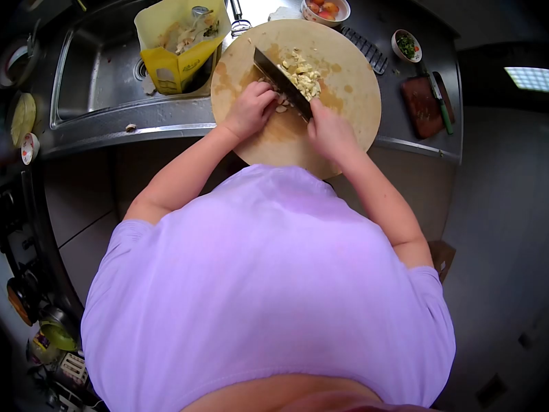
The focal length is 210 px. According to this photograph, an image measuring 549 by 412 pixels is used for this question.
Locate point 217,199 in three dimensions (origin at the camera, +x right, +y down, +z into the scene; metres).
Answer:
(-0.061, -0.006, 0.218)

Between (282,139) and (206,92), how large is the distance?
22.7cm

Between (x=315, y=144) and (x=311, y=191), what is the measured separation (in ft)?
0.279

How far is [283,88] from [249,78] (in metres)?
0.074

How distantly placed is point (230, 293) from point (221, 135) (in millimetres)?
278

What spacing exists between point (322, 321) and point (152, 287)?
14.2 cm

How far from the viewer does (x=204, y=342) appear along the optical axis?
0.122 m

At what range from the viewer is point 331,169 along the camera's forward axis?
459mm

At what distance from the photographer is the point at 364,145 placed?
458 mm

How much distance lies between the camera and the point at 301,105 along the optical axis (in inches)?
16.28

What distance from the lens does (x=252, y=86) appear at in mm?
347

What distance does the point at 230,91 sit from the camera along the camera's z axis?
0.389 metres

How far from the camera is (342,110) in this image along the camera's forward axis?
428mm

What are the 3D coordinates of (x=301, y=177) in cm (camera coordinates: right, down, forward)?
(4.9, -5.3, 38.5)

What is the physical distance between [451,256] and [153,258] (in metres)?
2.241

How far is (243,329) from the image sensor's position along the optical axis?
13.7cm

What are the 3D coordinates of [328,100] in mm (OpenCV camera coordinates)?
(118, -233, 417)

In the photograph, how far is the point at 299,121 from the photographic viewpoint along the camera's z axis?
42.2 cm

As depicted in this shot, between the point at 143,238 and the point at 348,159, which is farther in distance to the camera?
the point at 348,159
